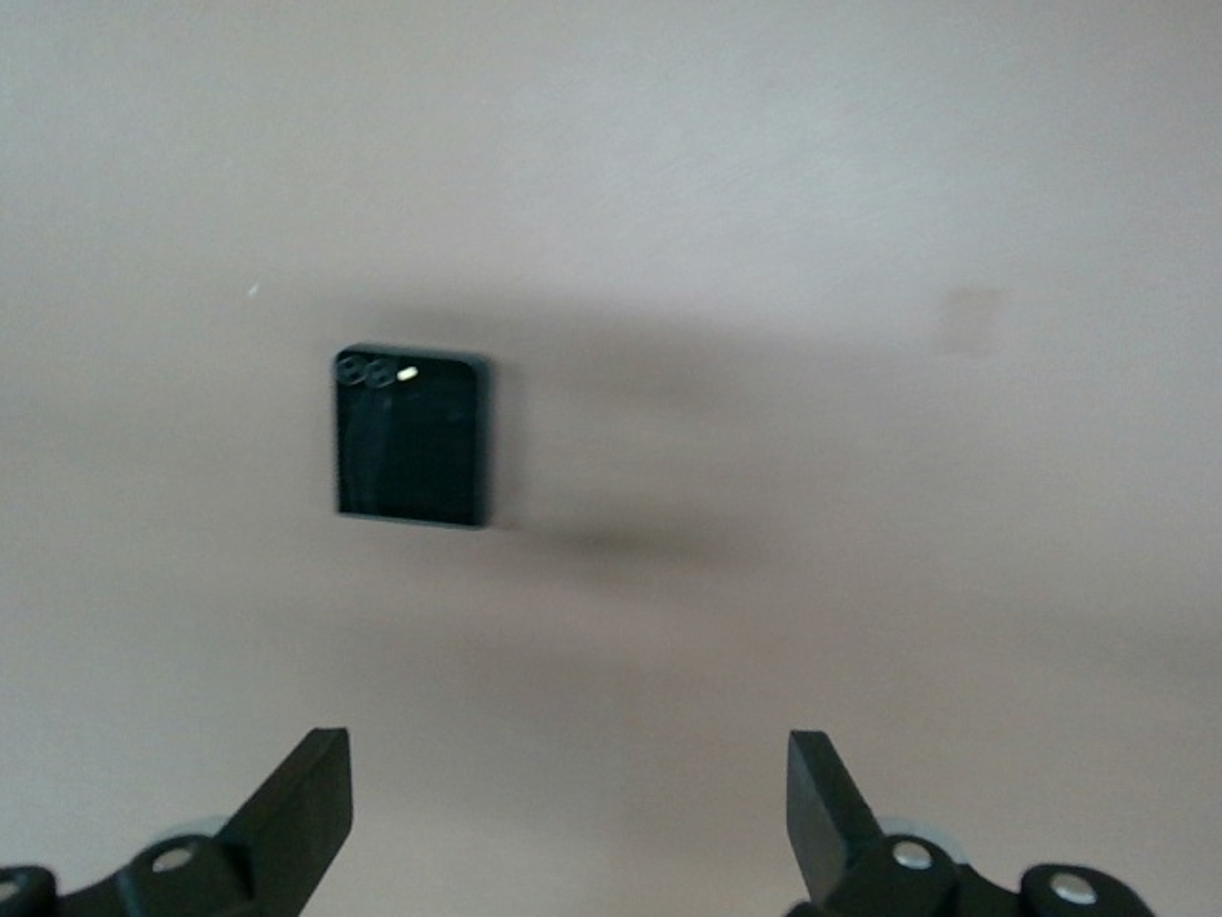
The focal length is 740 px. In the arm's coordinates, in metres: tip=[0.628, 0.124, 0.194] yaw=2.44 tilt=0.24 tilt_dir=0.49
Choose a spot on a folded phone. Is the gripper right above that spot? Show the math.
Folded phone: pixel (415, 436)
Where the gripper would land: (631, 472)
Offset right in the picture ≈ -0.099 m
Offset up in the picture ≈ 0.020 m
Picture right, in the arm's axes = (cos(yaw), sin(yaw)) = (cos(2.44), sin(2.44)) = (-0.764, 0.645)
Picture up, in the arm's axes = (-sin(yaw), cos(yaw)) = (-0.645, -0.764)
Move = offset right × picture right + offset up × picture up = -0.099 × (-0.764, 0.645) + 0.020 × (-0.645, -0.764) = (0.063, -0.079) m
Goal = tip + move = (0.628, 0.124) + (0.063, -0.079) = (0.691, 0.045) m
Length of the move = √(0.063² + (-0.079)²) = 0.101 m
Lined up (within 0.02 m)? 0.101 ≥ 0.02, so no
